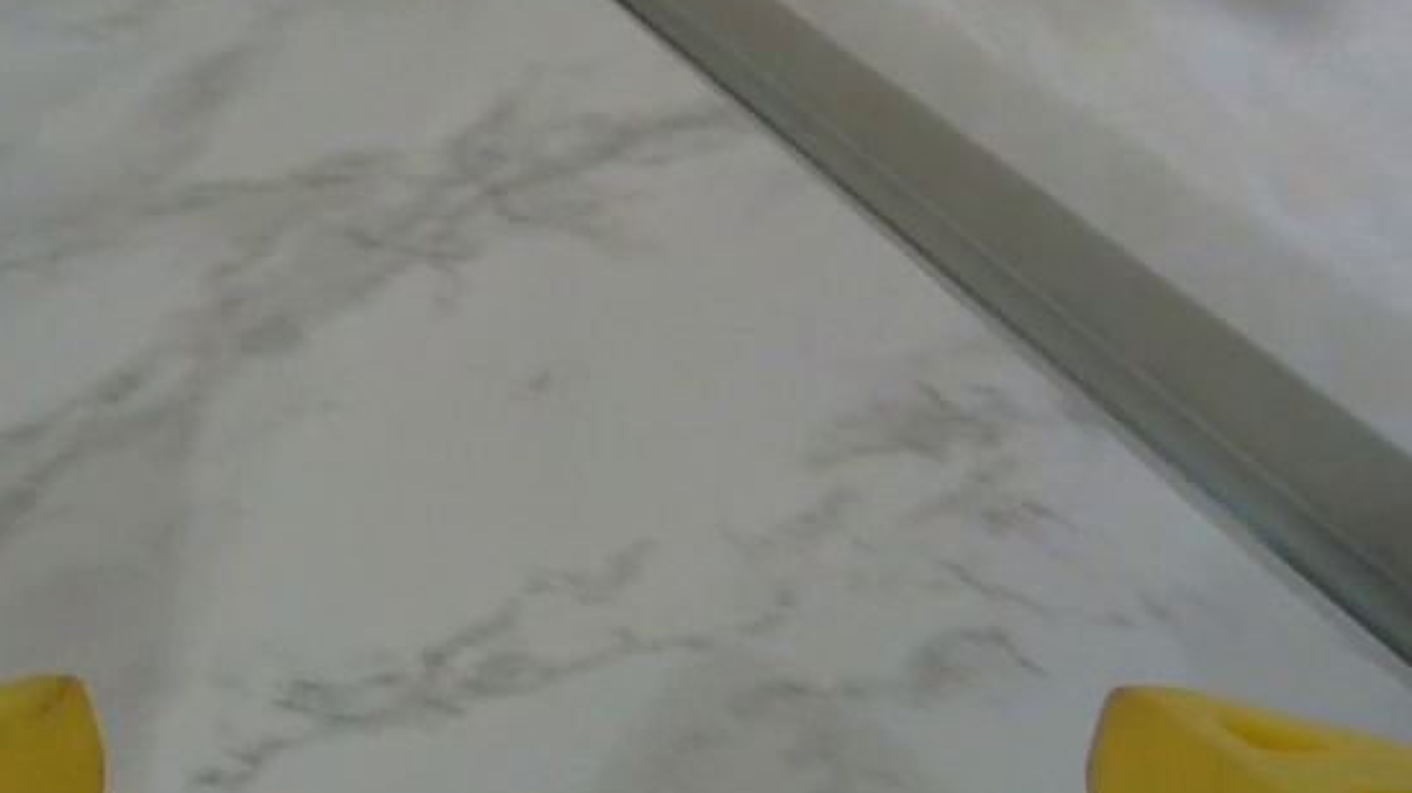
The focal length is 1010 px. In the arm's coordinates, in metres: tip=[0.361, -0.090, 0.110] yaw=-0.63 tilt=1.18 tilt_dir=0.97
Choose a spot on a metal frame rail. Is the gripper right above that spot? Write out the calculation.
Metal frame rail: at (925, 211)
Going straight down, the gripper lands: below the picture
Error right in the picture ~ 0.088 m
Error up in the picture ~ 0.193 m
Picture right, in the arm's axes = (cos(yaw), sin(yaw)) = (cos(-0.63), sin(-0.63)) = (0.808, -0.589)
Picture up, in the arm's axes = (-sin(yaw), cos(yaw)) = (0.589, 0.808)
Move = error right * picture right + error up * picture up = 0.088 * (0.808, -0.589) + 0.193 * (0.589, 0.808) = (0.185, 0.104) m
Target = tip + move = (0.361, -0.090) + (0.185, 0.104) = (0.546, 0.014) m
Distance to move = sqrt(0.185**2 + 0.104**2) = 0.212 m
Lined up (within 0.02 m)? 0.212 >= 0.02, so no
